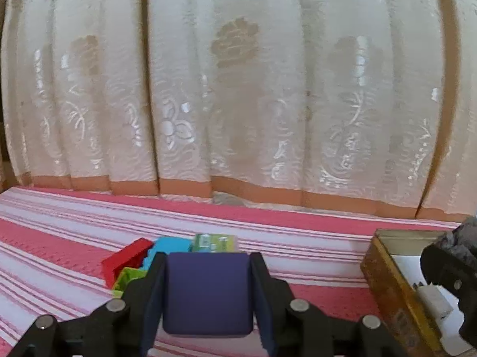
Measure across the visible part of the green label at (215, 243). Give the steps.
True span ≈ 5.1 cm
Endpoints: (191, 243), (236, 243)
Apparent span = 236 - 191 = 45 px
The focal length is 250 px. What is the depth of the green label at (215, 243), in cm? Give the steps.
Distance = focal length × true span / apparent span = 250 × 5.1 / 45 = 28.3 cm
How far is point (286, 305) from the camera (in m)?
0.078
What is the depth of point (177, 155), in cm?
38.1
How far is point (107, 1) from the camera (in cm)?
26.5
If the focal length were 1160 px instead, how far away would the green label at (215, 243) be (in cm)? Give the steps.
Distance = focal length × true span / apparent span = 1160 × 5.1 / 45 = 131.5 cm
